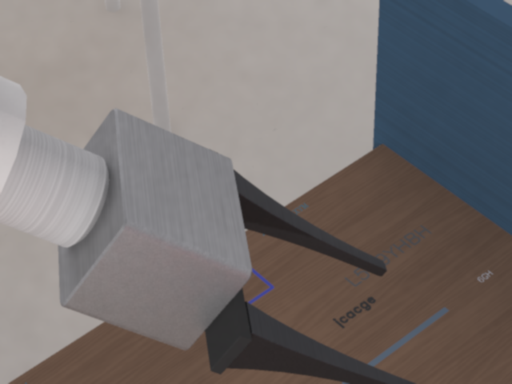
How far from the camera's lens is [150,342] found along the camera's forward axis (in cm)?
103.8

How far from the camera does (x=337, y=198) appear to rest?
3.751 feet

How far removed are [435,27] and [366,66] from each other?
4.431 ft

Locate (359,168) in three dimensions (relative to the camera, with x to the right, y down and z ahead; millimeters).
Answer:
(90, -20, 1169)

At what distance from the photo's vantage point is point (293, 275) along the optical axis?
42.64 inches

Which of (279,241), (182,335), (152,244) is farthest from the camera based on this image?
(279,241)

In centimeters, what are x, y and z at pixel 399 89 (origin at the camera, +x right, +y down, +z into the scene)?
(12.0, -8.6, 113.0)

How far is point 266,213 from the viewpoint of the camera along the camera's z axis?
0.652 meters

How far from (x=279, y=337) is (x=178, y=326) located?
0.044 metres

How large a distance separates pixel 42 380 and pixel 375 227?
30.1 centimetres

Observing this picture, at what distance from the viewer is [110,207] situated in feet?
1.836

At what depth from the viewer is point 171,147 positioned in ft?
1.970

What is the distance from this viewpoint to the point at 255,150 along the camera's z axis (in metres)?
2.250

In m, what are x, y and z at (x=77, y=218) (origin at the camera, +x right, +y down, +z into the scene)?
(-0.074, 0.011, 0.560)

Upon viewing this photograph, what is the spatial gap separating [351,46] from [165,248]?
6.305 feet

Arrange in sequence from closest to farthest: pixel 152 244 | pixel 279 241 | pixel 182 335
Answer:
pixel 152 244, pixel 182 335, pixel 279 241

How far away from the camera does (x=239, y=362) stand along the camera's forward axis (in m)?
0.577

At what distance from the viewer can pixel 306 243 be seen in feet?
2.195

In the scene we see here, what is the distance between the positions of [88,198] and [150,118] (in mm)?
1764

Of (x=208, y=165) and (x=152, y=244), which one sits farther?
(x=208, y=165)

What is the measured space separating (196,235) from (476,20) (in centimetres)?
50.7

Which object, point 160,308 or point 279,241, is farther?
point 279,241
